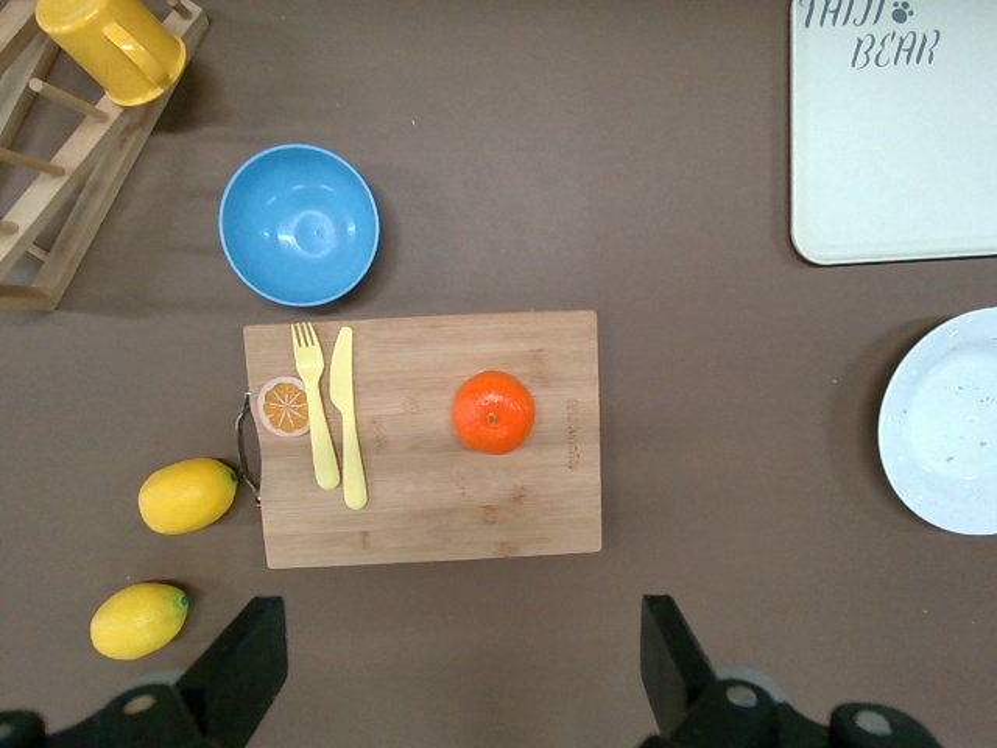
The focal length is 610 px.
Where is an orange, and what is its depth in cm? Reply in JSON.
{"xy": [493, 404], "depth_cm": 51.7}
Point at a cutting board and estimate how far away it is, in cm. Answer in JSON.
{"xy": [447, 502], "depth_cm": 58.4}
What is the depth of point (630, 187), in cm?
56.6
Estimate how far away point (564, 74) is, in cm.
55.2
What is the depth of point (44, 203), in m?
0.484
